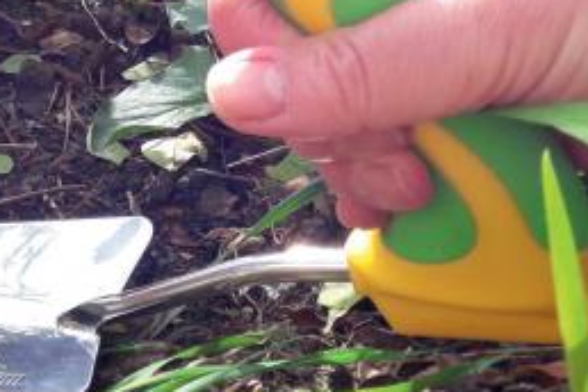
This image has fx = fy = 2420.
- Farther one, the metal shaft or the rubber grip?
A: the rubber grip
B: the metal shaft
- B
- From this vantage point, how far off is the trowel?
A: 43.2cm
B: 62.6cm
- B
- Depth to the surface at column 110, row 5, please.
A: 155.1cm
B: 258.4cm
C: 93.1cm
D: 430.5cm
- C
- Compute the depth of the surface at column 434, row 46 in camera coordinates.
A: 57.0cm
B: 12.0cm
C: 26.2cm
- A
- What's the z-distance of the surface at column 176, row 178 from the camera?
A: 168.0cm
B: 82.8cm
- B
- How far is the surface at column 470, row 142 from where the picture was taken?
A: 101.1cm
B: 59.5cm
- B
